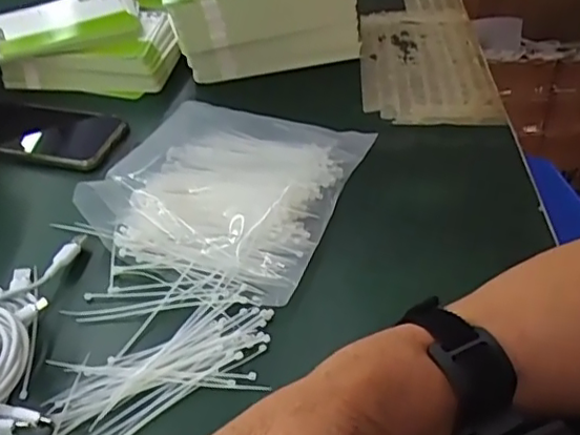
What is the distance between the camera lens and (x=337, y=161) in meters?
0.52

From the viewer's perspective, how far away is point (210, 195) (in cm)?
47.9

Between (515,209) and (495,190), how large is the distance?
0.02 metres

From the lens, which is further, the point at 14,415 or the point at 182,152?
the point at 182,152

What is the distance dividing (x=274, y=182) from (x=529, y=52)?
39.88 inches

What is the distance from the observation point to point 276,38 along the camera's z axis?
1.894ft

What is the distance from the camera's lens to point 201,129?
0.57 m

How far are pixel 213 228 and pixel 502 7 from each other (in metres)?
1.01

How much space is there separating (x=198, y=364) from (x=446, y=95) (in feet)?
1.16

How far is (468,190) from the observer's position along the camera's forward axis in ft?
1.69

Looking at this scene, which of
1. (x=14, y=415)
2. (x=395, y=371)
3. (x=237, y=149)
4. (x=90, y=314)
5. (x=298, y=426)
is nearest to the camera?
(x=298, y=426)

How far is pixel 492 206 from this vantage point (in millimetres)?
504

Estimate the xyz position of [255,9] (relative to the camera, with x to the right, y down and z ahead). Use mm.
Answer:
(-30, -181, 542)

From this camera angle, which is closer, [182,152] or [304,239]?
[304,239]

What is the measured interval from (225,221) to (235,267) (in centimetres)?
4.2

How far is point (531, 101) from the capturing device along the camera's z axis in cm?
115.1

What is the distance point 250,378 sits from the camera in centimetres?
38.8

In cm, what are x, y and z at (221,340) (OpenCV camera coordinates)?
(-4.5, 8.0, 40.2)

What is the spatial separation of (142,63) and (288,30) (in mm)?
146

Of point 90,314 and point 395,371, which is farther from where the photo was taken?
point 90,314

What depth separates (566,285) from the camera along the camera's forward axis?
0.33 metres

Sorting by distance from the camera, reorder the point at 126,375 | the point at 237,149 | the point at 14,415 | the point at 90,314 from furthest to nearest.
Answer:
the point at 237,149
the point at 90,314
the point at 126,375
the point at 14,415

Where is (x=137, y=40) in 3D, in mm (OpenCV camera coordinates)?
(-146, -169, 594)
